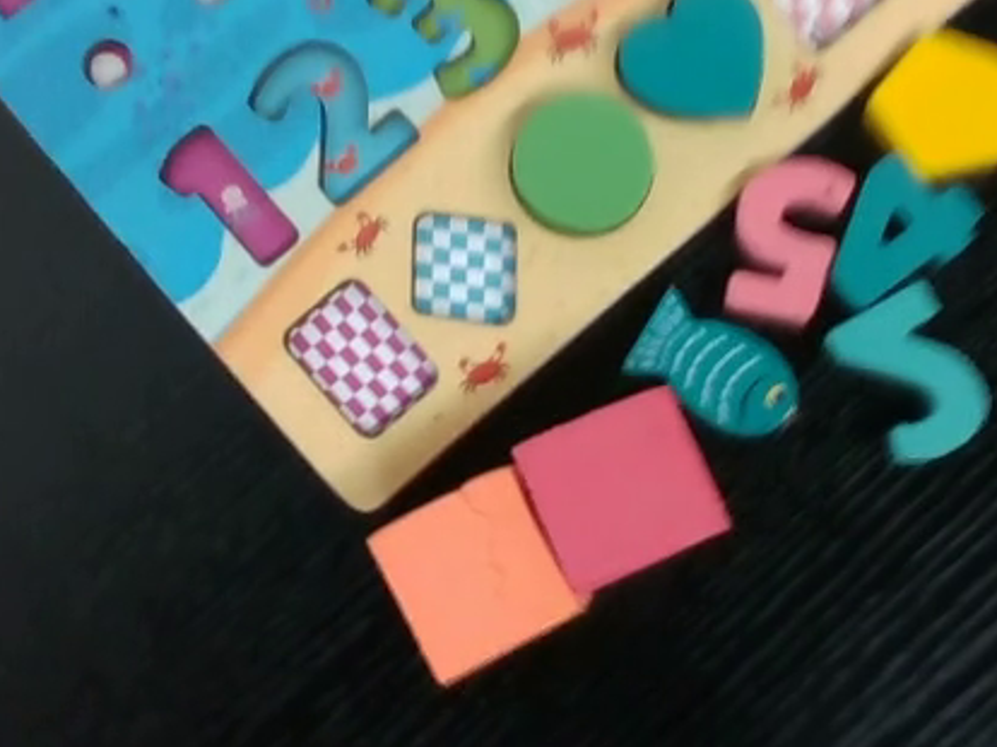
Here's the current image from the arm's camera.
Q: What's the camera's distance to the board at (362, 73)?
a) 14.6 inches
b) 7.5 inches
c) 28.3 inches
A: a) 14.6 inches
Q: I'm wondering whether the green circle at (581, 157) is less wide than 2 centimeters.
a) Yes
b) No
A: b) No
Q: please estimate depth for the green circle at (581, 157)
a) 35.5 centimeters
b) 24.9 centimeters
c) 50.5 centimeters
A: a) 35.5 centimeters
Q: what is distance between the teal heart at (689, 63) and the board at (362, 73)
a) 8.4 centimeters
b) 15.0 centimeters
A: a) 8.4 centimeters
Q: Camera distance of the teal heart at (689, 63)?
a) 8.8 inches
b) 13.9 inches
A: b) 13.9 inches
